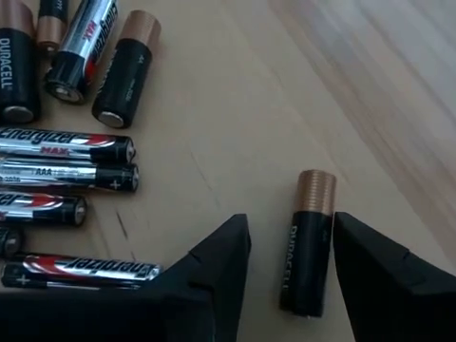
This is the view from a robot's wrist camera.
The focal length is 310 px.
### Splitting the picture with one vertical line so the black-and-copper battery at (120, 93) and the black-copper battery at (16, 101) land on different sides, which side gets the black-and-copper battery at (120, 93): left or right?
right

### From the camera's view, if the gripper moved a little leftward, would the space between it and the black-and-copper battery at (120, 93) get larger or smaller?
smaller

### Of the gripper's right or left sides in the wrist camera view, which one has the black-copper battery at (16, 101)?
left

